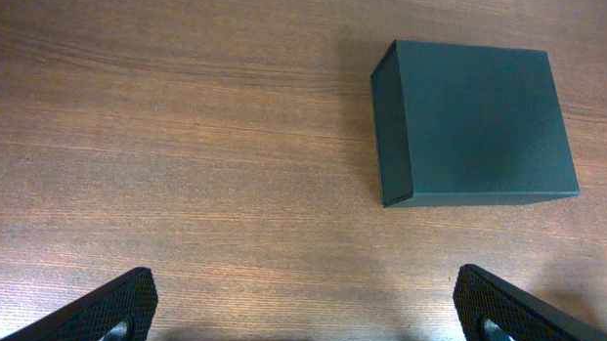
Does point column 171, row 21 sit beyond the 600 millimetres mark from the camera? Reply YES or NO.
NO

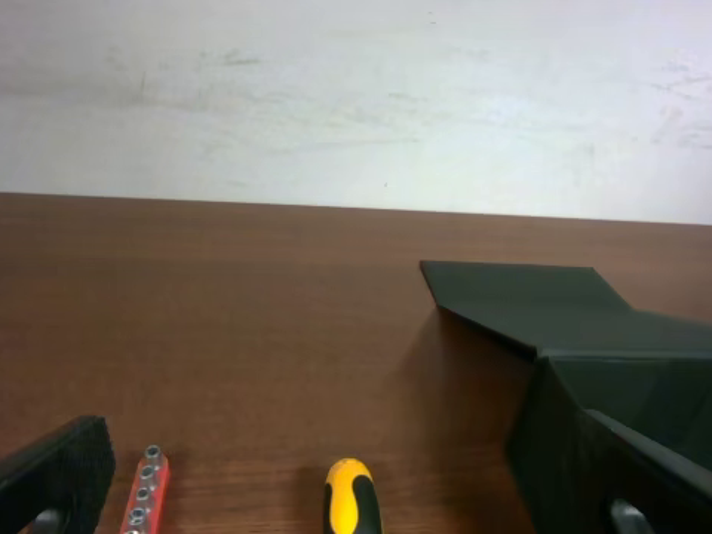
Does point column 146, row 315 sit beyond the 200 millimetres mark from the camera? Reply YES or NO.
YES

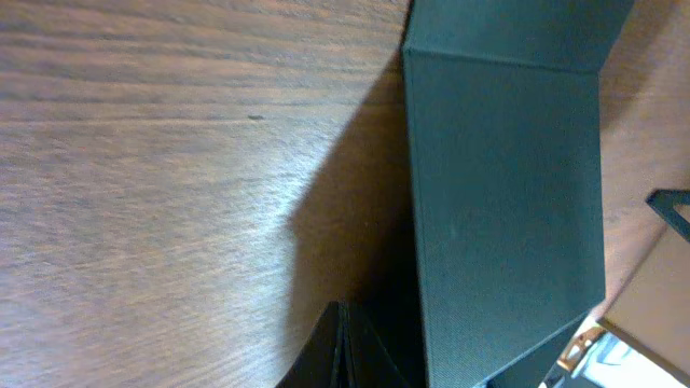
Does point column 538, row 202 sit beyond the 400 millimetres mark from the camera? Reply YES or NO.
NO

